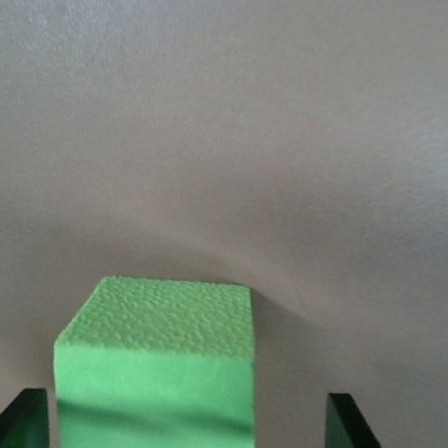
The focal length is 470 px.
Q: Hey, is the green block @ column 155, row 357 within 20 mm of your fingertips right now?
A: no
